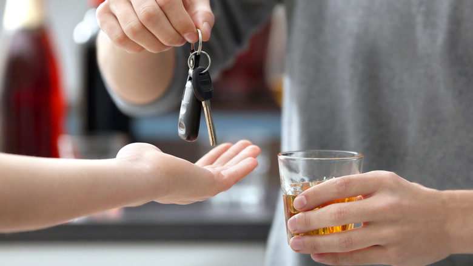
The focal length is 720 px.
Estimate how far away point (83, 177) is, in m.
0.68
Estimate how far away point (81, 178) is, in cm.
67.7
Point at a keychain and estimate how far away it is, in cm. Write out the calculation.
Position in the image: (196, 98)
Edges: (194, 140), (199, 30)
Size in the image = sqrt((199 - 194)^2 + (140 - 30)^2) = 110 px
Physical size ≈ 12.2 cm
Depth = focal length * physical size / size in the image = 720 * 12.2 / 110 = 79.9 cm
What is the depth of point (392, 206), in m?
0.75
